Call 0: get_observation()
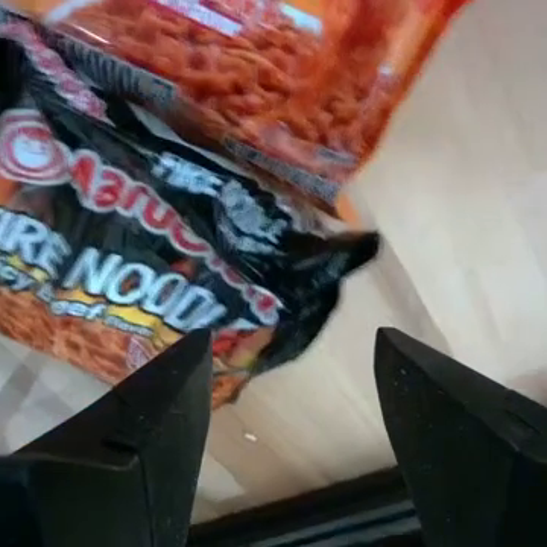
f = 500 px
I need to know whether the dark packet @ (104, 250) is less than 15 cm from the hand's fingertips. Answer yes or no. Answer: Yes.
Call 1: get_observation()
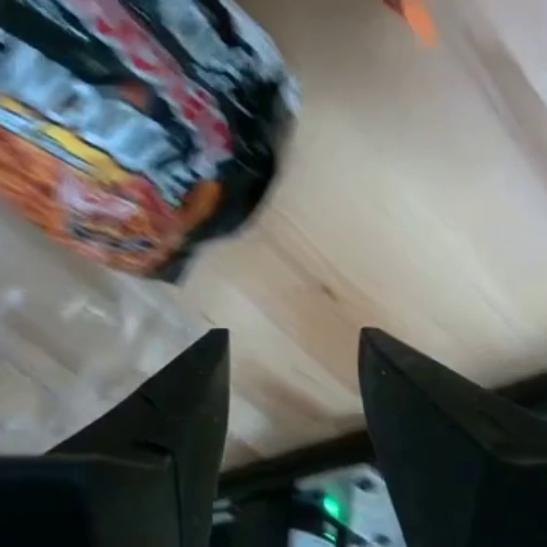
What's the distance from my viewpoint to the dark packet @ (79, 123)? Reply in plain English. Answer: About 13.6 cm from the camera.
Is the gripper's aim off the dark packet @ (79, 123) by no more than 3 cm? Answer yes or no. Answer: No.
